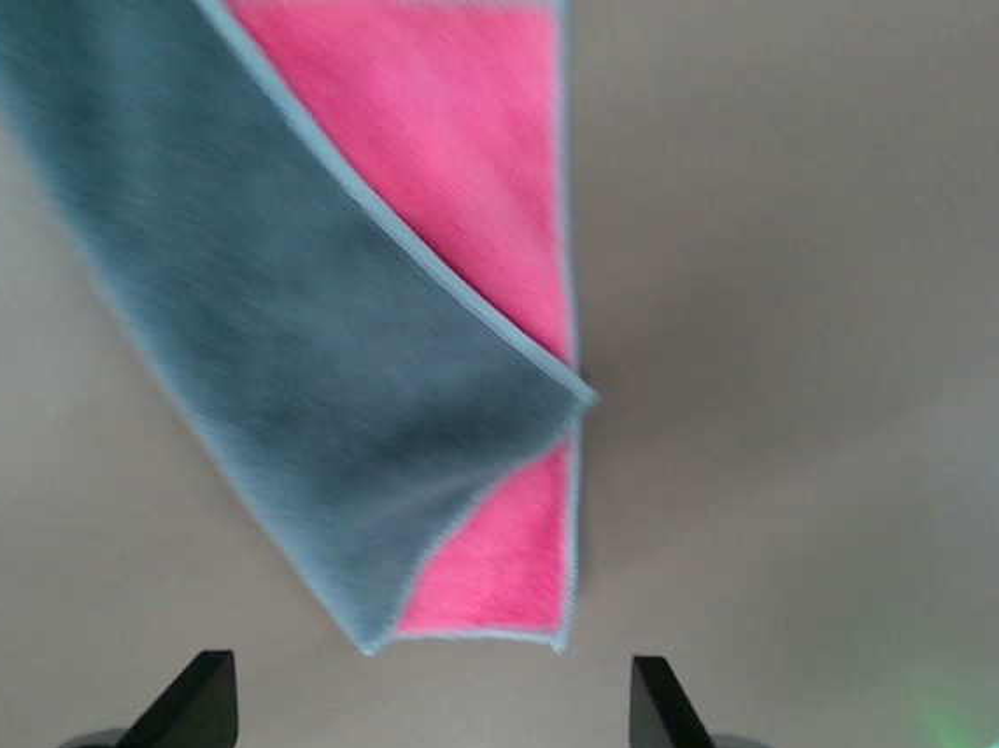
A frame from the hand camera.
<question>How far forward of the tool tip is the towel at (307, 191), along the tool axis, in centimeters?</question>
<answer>About 6.2 cm</answer>
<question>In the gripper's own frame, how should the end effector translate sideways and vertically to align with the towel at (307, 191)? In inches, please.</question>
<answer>Left 1.7 in, up 4.9 in</answer>
